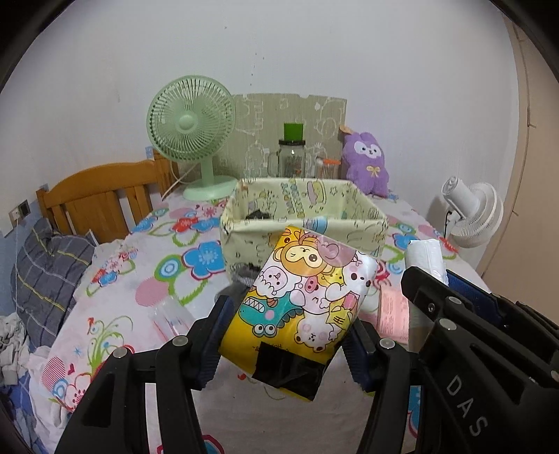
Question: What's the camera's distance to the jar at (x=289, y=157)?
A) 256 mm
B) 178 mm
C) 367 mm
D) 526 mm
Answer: D

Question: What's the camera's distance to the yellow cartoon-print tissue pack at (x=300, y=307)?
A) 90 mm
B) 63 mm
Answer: A

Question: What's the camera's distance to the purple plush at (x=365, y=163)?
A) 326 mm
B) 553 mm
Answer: B

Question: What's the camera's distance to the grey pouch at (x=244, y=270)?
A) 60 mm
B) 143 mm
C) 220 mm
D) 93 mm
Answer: C

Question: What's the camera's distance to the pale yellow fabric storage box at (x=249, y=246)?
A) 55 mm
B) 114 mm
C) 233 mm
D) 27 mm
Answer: C

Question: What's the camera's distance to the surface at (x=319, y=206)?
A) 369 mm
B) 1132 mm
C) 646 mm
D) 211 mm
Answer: A

